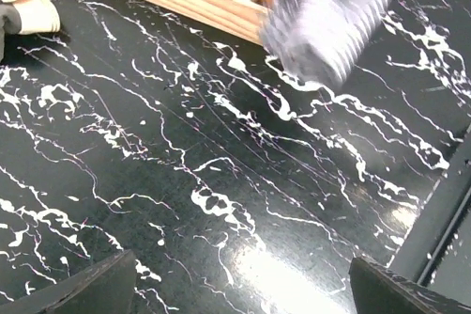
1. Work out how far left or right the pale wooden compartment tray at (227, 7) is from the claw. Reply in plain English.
Relative to the jaws, the side-to-side position of the pale wooden compartment tray at (227, 7) is 2.2 cm left.
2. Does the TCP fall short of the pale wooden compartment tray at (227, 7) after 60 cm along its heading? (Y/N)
N
